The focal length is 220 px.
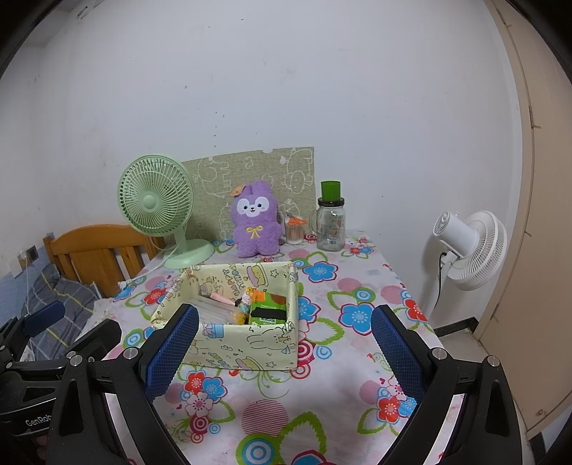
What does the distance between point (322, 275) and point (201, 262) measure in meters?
0.341

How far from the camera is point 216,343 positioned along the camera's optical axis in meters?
0.244

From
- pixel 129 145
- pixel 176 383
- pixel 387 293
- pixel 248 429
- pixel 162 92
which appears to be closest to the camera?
pixel 248 429

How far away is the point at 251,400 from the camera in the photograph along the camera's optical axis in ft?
0.766

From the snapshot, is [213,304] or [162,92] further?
[162,92]

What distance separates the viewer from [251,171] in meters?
0.644

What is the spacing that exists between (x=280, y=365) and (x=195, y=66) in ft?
2.652

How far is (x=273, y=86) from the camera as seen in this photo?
1.738 ft

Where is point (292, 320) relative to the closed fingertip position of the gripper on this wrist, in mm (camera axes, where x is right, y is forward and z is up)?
(8, 112, -50)

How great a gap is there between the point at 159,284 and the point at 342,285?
17.69 inches

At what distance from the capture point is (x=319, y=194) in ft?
2.204

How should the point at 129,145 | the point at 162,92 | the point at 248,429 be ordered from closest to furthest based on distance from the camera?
the point at 248,429, the point at 162,92, the point at 129,145

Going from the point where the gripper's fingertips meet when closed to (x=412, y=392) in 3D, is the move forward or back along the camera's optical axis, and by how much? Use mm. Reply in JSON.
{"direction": "back", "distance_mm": 70}

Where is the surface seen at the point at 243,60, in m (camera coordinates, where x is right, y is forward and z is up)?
(-0.123, 0.487, 0.560)

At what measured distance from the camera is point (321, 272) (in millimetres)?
505

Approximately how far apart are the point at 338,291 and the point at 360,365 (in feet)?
0.601

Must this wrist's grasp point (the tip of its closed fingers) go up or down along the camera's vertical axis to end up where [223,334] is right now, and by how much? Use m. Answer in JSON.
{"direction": "down", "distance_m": 0.069}

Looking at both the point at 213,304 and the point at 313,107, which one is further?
the point at 313,107

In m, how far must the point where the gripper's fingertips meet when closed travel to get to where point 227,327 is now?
0.138

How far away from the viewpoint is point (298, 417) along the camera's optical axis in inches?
8.16

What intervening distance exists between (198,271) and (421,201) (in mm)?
738

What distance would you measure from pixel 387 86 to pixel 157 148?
0.782 metres

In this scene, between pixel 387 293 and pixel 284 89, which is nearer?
pixel 387 293

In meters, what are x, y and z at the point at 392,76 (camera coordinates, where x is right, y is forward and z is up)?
(0.351, 0.491, 0.546)

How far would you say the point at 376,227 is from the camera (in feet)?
2.337

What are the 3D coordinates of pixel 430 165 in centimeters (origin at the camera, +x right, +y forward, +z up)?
(51.3, 61.0, 28.1)

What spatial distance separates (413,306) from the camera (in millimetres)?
359
